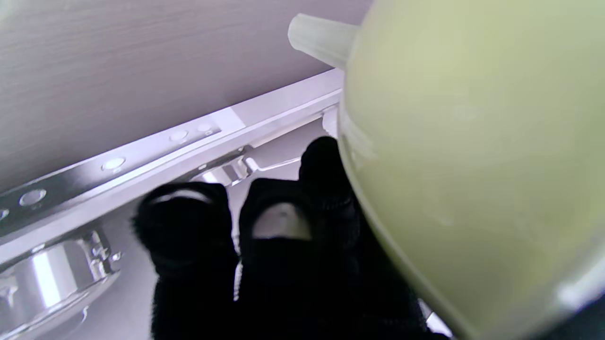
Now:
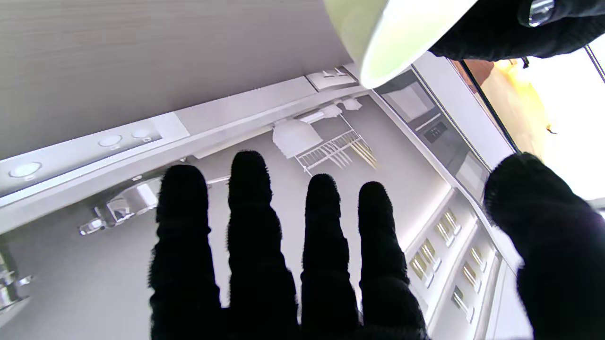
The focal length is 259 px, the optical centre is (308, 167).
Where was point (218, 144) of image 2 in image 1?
[271, 133]
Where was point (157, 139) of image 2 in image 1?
[217, 132]
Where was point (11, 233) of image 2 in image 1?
[104, 216]
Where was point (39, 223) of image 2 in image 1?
[125, 208]
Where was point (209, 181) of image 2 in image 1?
[264, 168]
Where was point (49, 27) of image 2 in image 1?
[124, 22]
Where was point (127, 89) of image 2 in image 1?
[190, 83]
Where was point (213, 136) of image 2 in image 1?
[266, 126]
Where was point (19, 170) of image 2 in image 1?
[108, 164]
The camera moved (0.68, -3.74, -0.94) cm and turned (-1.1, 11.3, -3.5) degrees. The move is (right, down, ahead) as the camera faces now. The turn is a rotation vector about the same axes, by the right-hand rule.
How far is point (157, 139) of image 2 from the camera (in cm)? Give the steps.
Same point in image 1: (217, 132)
Lens distortion: small
Without the rotation = (217, 132) rotated by (1.1, -11.3, 3.5) degrees = (157, 116)
Shift in y = 116 - 139 = -23 px
Pixels from centre = 116 - 167 = -51 px
Depth = (focal length × move down - pixels from centre × move ahead) / shift = (259 × (-3.74) - (-51) × (-0.94)) / (-23) = (-968.66 - 47.94) / (-23) = -1016.6 / (-23) = 44.2 cm
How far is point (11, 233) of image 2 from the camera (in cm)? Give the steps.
Same point in image 1: (104, 216)
Lens distortion: too large to triangulate
Estimated depth ≈ 31.4 cm
